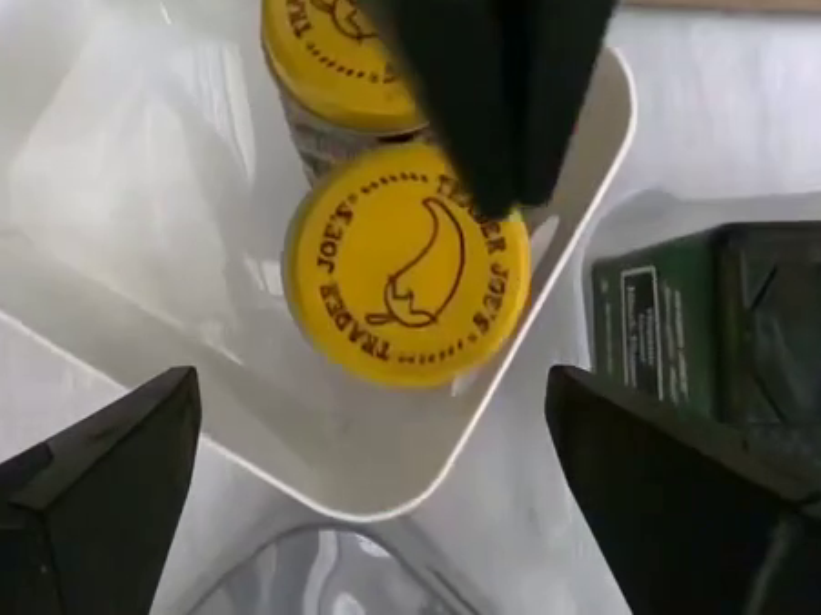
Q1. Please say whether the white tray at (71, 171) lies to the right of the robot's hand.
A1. No.

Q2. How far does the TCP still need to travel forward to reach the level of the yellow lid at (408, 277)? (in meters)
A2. About 0.012 m, forward only.

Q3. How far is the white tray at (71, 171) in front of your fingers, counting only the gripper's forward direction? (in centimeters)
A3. The white tray at (71, 171) is 14.2 cm ahead.

